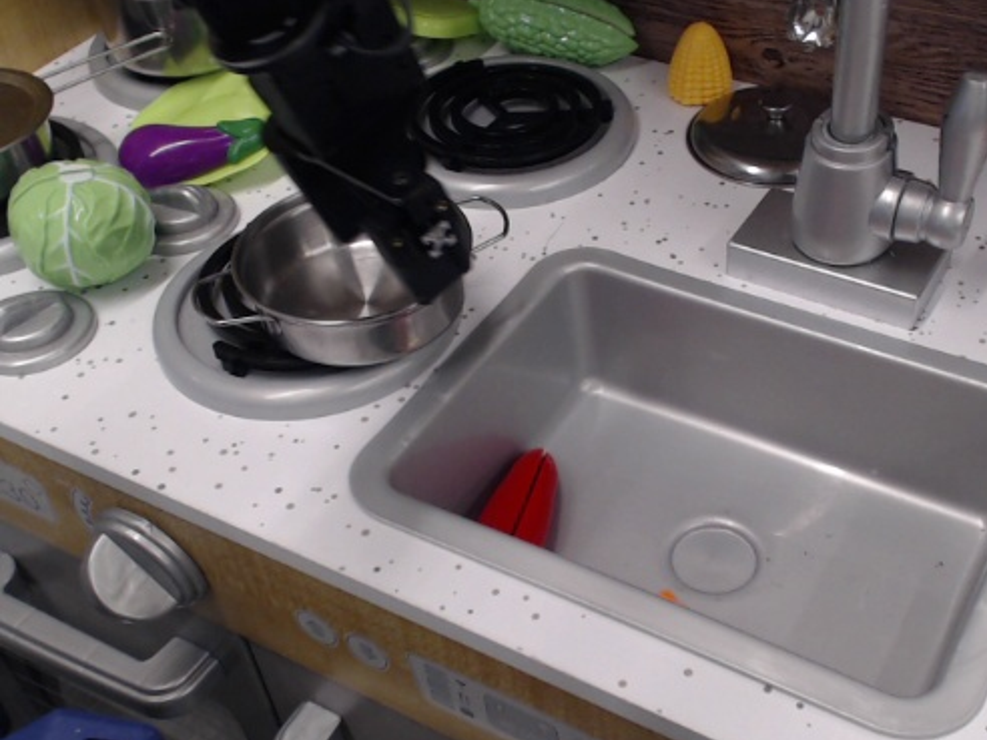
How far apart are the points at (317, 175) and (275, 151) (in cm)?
2.0
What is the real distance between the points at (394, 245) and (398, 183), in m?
0.03
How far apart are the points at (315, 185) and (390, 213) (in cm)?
7.3
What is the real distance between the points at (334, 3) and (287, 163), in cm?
8.6
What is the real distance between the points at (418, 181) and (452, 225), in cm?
3.5
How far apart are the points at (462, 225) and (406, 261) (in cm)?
2.4
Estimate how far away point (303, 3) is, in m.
0.37
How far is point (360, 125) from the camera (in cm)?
40.7
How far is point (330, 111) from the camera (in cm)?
39.6
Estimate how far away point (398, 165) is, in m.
0.39
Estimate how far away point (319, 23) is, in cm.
37.2
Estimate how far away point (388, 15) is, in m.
0.39
